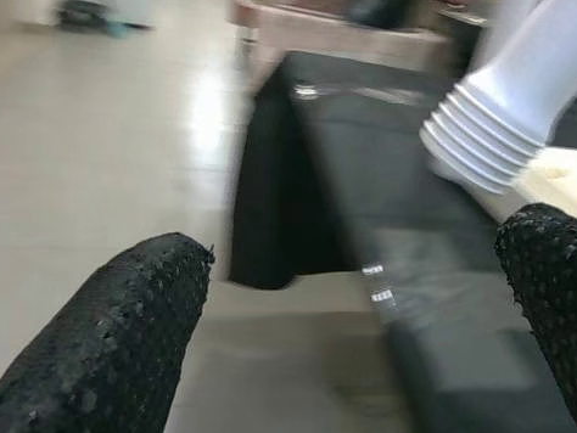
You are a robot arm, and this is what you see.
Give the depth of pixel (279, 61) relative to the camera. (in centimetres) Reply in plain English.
The z-distance from the camera to pixel (279, 61) is 80.3 cm.
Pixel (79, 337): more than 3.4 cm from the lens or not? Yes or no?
Yes
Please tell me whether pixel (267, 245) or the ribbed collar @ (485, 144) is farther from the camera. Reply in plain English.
In terms of distance to the camera, between pixel (267, 245) and the ribbed collar @ (485, 144) the larger belongs to pixel (267, 245).
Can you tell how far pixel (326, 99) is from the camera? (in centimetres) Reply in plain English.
The distance from the camera to pixel (326, 99) is 54.9 cm.
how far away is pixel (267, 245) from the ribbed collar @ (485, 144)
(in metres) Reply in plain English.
Measured point to point, the ribbed collar @ (485, 144) and pixel (267, 245) are 0.555 m apart.
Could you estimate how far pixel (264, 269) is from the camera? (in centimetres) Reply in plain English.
Along the camera's viewing axis, pixel (264, 269) is 89.5 cm out.
